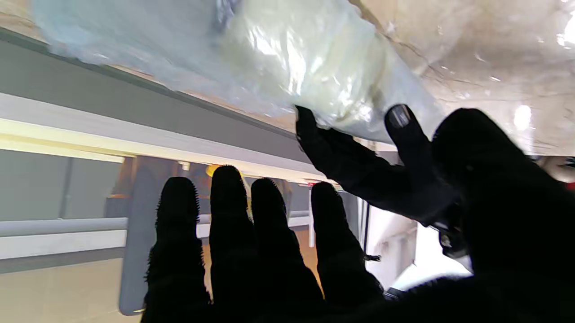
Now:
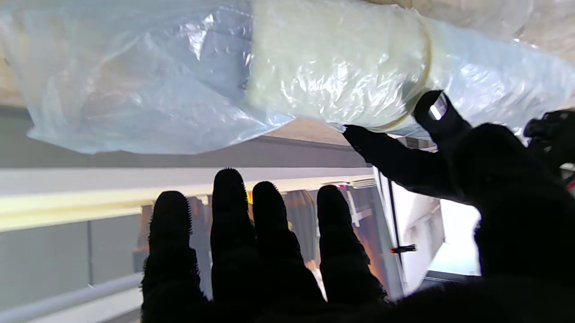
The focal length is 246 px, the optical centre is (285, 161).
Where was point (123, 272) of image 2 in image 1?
[94, 215]
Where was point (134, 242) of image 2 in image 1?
[110, 189]
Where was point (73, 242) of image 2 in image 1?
[51, 175]
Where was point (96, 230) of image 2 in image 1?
[76, 168]
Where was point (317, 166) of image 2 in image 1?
[302, 160]
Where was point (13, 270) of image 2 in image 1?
out of view
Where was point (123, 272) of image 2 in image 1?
[94, 214]
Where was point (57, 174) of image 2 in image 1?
[48, 108]
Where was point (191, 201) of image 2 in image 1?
[172, 164]
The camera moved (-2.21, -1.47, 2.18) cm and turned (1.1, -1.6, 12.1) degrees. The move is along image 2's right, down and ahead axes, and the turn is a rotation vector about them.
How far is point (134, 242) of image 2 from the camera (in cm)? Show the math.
In image 1: (110, 189)
Lens distortion: small
With the camera's turn undone = (110, 189) rotated by (-1.1, 1.6, -12.1) degrees = (129, 228)
Parallax in y = 228 - 242 = -14 px
Pixels from centre = 228 - 161 = 67 px
Depth = (focal length · move down - pixels from centre · move ahead) / parallax = (246 · (-1.47) - 67 · 2.18) / (-14) = (-361.62 - 146.06) / (-14) = -507.68 / (-14) = 36.3 cm
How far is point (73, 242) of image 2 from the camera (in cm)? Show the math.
In image 1: (51, 175)
Lens distortion: small
With the camera's turn undone = (51, 175) rotated by (-1.1, 1.6, -12.1) degrees = (71, 226)
Parallax in y = 226 - 242 = -16 px
Pixels from centre = 226 - 161 = 65 px
Depth = (focal length · move down - pixels from centre · move ahead) / parallax = (246 · (-1.47) - 65 · 2.18) / (-16) = (-361.62 - 141.7) / (-16) = -503.32 / (-16) = 31.5 cm
